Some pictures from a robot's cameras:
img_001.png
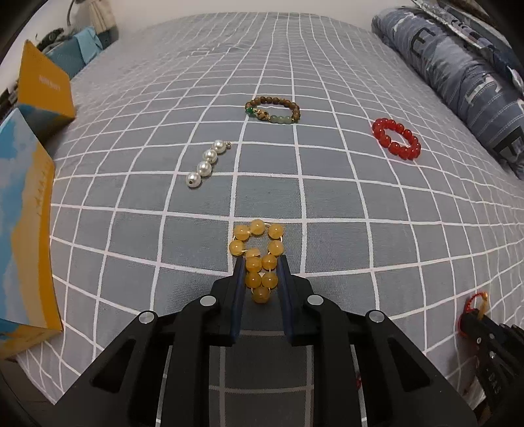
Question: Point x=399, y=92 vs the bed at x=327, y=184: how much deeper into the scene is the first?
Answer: 153mm

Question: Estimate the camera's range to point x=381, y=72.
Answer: 374mm

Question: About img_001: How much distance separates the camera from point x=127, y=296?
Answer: 108mm

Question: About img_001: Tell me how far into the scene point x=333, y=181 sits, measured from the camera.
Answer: 154mm

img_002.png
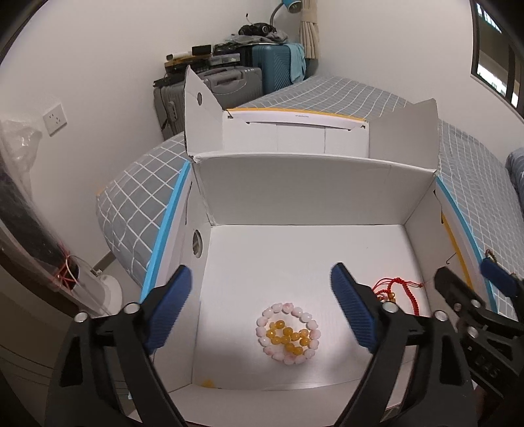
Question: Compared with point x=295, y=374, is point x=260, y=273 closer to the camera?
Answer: no

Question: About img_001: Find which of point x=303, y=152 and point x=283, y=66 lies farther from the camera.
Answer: point x=283, y=66

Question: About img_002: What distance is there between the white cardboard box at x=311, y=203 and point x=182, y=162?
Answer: 287mm

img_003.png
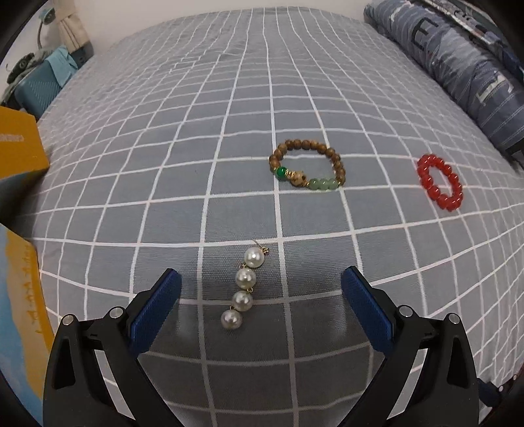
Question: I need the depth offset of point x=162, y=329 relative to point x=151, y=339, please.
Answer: 32mm

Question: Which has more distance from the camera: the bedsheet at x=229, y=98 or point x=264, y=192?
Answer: the bedsheet at x=229, y=98

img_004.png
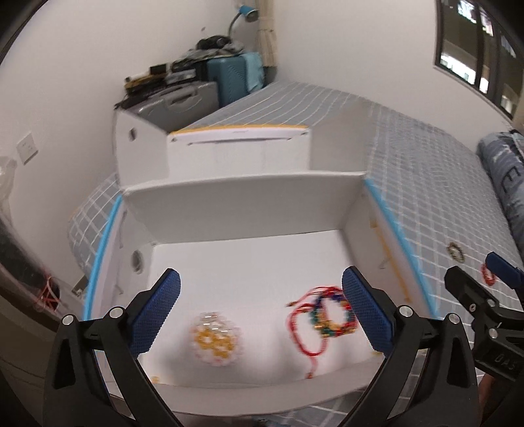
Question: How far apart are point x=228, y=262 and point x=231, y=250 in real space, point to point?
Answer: 21mm

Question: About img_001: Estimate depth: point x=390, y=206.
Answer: 145mm

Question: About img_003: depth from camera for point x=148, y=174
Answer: 158mm

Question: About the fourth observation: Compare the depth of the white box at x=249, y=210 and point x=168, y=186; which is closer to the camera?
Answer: point x=168, y=186

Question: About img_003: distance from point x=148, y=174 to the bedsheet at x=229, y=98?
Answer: 139mm

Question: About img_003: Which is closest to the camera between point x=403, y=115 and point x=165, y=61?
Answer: point x=403, y=115

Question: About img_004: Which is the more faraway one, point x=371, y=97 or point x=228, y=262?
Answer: point x=371, y=97

